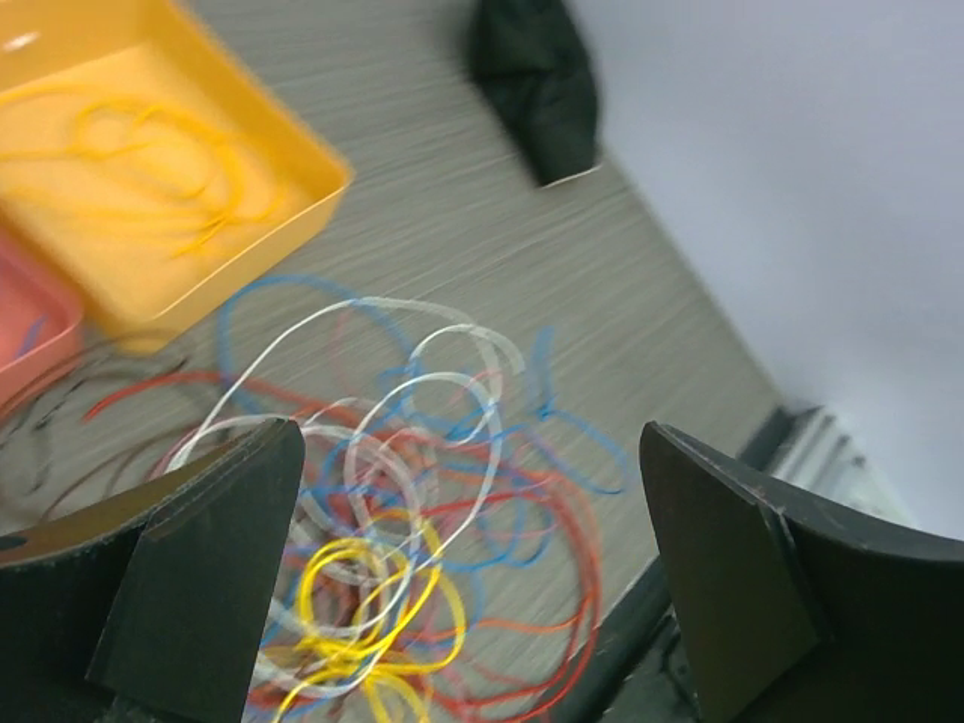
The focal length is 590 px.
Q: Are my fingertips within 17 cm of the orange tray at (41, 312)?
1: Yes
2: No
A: 2: No
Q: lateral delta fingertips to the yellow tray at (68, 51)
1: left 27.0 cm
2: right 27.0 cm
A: 1: left 27.0 cm
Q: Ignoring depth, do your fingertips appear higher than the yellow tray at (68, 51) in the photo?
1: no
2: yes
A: 1: no
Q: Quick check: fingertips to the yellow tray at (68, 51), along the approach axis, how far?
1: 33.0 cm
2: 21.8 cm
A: 1: 33.0 cm
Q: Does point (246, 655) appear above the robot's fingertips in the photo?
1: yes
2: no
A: 2: no
